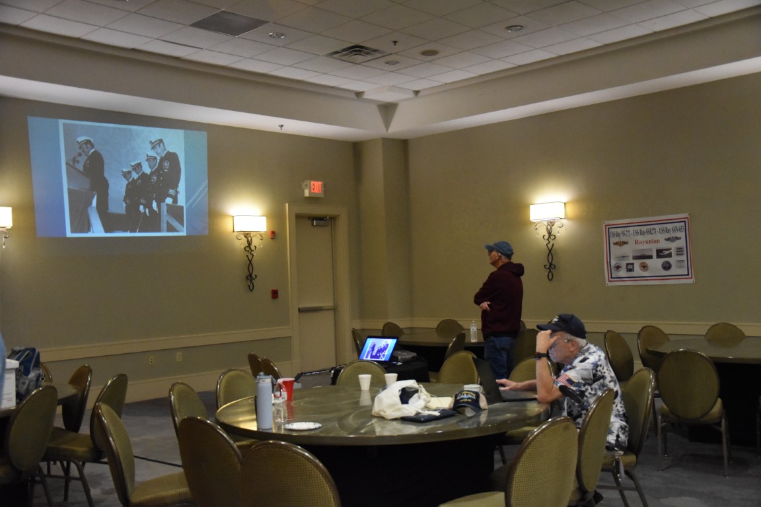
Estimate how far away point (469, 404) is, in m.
4.073
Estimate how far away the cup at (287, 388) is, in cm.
473.5
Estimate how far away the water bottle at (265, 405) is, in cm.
393.5
